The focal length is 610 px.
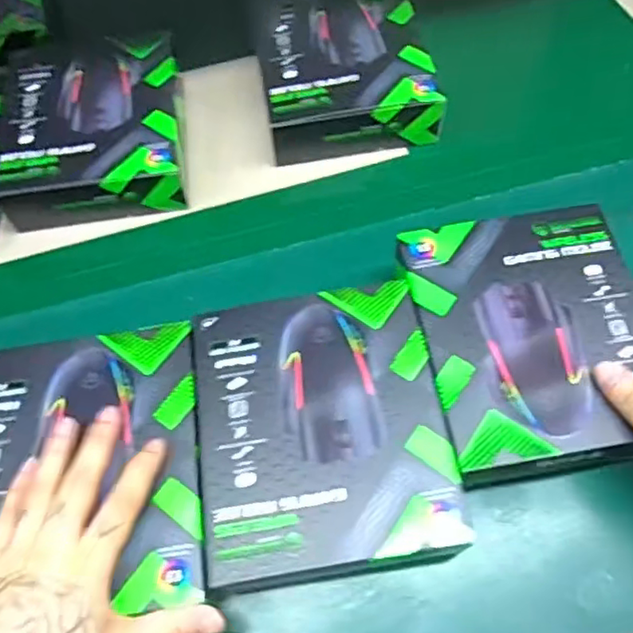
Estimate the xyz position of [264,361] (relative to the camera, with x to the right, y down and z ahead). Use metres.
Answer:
(-0.036, 0.031, 0.418)

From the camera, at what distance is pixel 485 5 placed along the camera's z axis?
2.081ft

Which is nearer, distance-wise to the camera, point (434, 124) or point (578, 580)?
point (578, 580)

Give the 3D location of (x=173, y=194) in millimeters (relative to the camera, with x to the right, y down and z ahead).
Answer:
(-126, -108, 538)

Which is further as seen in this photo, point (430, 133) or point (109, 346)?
point (430, 133)

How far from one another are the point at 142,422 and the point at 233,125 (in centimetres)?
32.4

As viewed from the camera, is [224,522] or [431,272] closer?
[224,522]

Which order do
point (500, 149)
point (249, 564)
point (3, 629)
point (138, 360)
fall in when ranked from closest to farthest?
point (3, 629), point (249, 564), point (138, 360), point (500, 149)

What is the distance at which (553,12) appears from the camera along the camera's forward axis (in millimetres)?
643

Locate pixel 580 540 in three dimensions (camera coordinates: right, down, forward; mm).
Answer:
(176, 149, 407)

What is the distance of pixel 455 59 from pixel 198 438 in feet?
1.50

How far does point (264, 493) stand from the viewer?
379 mm

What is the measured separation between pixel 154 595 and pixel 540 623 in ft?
0.78

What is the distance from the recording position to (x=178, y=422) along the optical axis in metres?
0.40

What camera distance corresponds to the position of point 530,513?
41.5 centimetres

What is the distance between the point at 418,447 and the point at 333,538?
0.253ft

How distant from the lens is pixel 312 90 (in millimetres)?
539

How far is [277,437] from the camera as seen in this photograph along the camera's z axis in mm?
394

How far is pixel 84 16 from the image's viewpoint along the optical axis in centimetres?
76.7

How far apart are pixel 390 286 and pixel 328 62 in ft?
0.80

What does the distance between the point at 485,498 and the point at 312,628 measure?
14.4cm

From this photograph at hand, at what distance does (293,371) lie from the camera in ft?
1.35

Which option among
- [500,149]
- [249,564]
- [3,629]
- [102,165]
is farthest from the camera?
[500,149]
